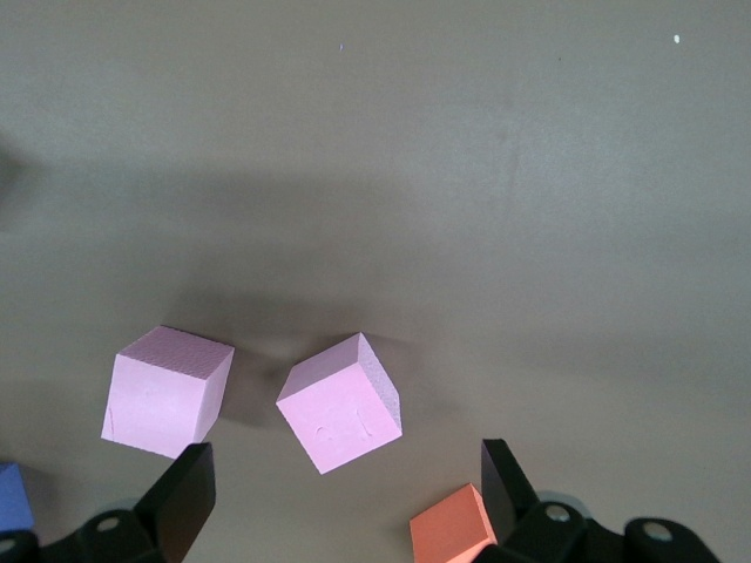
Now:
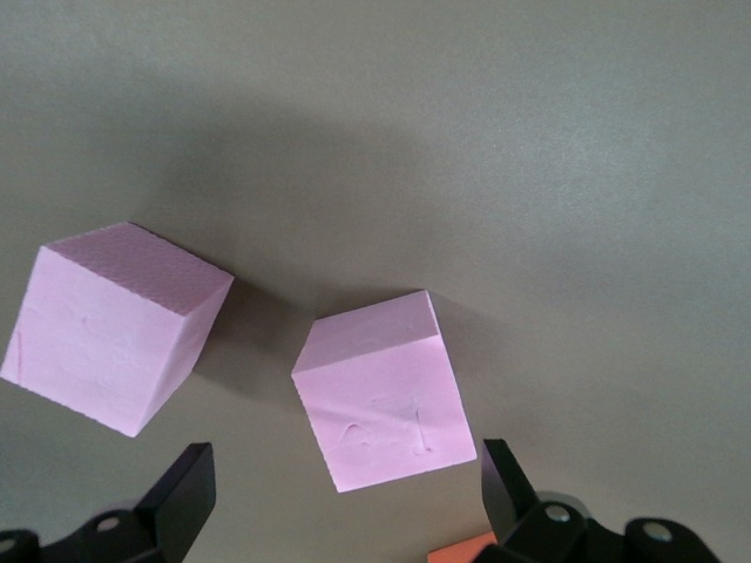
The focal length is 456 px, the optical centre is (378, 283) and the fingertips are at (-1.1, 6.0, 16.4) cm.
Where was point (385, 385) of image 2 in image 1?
[334, 398]
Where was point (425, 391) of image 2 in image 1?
[359, 397]
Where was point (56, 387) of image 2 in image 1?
[136, 438]
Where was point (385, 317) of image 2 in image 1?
[333, 355]
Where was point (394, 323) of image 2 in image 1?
[337, 358]
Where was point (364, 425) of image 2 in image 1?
[327, 426]
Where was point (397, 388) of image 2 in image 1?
[341, 399]
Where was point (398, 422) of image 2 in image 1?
[347, 421]
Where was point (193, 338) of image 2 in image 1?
[214, 393]
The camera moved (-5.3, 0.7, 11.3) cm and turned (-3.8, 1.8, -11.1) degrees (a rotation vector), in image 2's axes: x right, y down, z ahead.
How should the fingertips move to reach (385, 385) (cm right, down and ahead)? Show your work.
Same point in image 1: (334, 398)
Lens distortion: small
With the camera's turn undone = (334, 398) rotated by (3.8, -1.8, 11.1) degrees = (302, 355)
Disparity in x = 302 - 385 = -83 px
Pixels from centre = 302 - 378 = -76 px
Depth = (focal length * move right - pixels from centre * move ahead) / disparity = (456 * (-5.3) - (-76) * 11.3) / (-83) = (-2416.8 - (-858.8)) / (-83) = -1558 / (-83) = 18.8 cm
Right of the camera = (x - centre x) * depth / focal length = (385 - 378) * 18.8 / 456 = 0.3 cm
Down from the camera = (y - centre y) * depth / focal length = (385 - 283) * 18.8 / 456 = 4.2 cm
Offset = (right, down, depth) - fingertips = (0.3, 4.2, 18.8) - (-1.1, 6.0, 16.4) = (1.4, -1.8, 2.4) cm
If I closed now, would that point be between the fingertips? no
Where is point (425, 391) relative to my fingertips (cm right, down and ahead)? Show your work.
Same point in image 1: (359, 397)
Lens distortion: small
With the camera's turn undone = (359, 397) rotated by (3.8, -1.8, 11.1) degrees = (327, 359)
Disparity in x = 327 - 425 = -98 px
Pixels from centre = 327 - 378 = -51 px
Depth = (focal length * move right - pixels from centre * move ahead) / disparity = (456 * (-5.3) - (-51) * 11.3) / (-98) = (-2416.8 - (-576.3)) / (-98) = -1840.5 / (-98) = 18.8 cm
Right of the camera = (x - centre x) * depth / focal length = (425 - 378) * 18.8 / 456 = 1.9 cm
Down from the camera = (y - centre y) * depth / focal length = (391 - 283) * 18.8 / 456 = 4.5 cm
Offset = (right, down, depth) - fingertips = (1.9, 4.5, 18.8) - (-1.1, 6.0, 16.4) = (3.0, -1.5, 2.4) cm
If I closed now, would that point be between the fingertips? no
